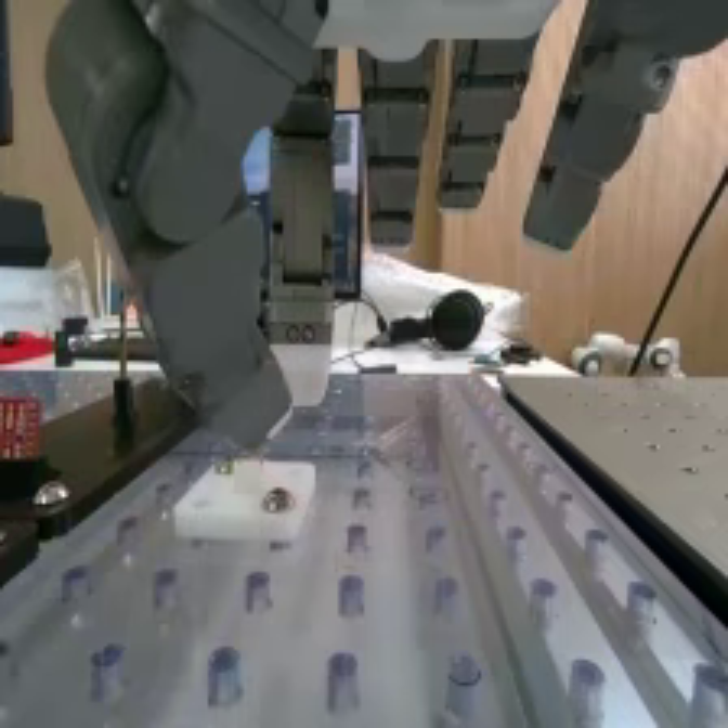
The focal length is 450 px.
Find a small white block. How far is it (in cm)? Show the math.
Position in the image: (212, 508)
Edge pixels: (180, 500), (310, 500)
Span in pixels = 310 − 180 = 130 px
True span ≈ 4.1 cm
Distance from the camera = focal length × true span ÷ span in pixels = 450 × 4.1 ÷ 130 = 14.2 cm
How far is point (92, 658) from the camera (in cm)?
9.2
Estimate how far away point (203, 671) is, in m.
0.09
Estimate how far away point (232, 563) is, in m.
0.12
